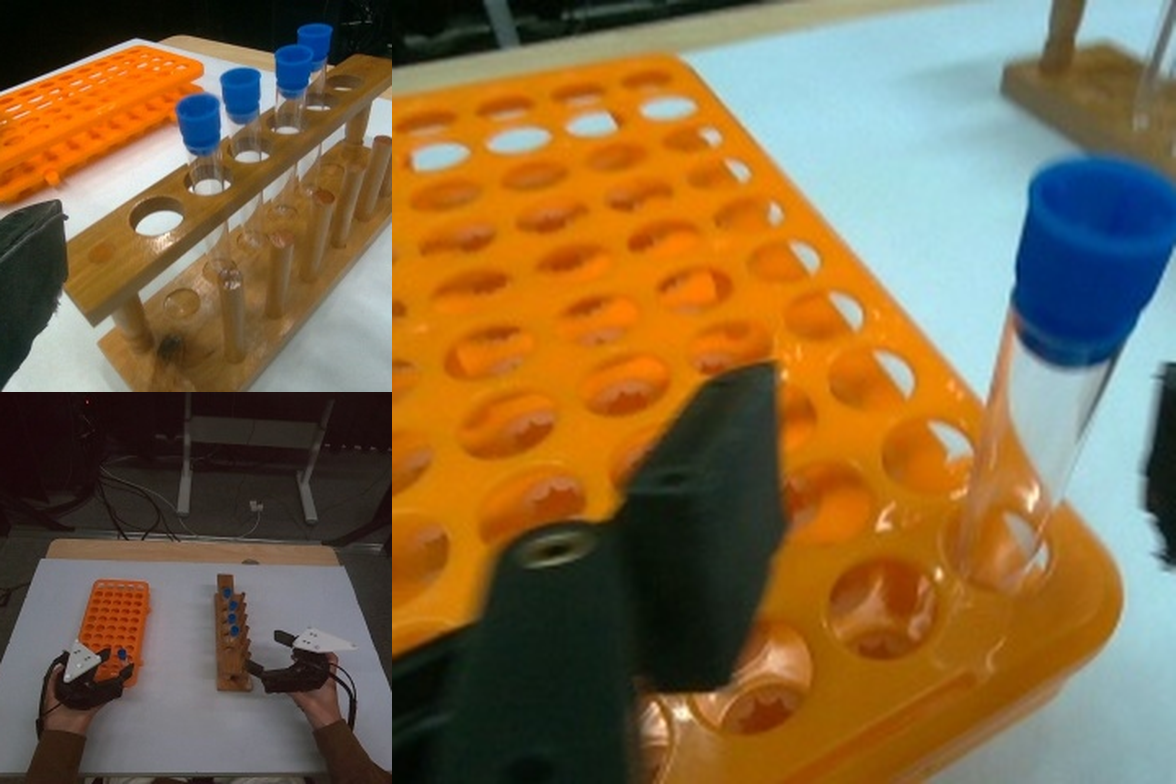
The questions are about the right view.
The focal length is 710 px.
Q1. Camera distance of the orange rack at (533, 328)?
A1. Around 0.166 m.

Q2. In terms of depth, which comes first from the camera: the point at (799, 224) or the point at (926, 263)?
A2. The point at (799, 224).

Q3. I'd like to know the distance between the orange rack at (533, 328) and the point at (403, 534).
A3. Around 0.051 m.

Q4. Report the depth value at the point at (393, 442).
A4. Around 0.147 m.

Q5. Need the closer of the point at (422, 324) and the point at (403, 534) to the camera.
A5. The point at (403, 534).

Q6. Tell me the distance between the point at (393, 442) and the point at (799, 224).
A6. Around 0.102 m.

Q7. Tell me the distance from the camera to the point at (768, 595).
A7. Around 0.117 m.

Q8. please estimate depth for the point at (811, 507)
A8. Around 0.129 m.

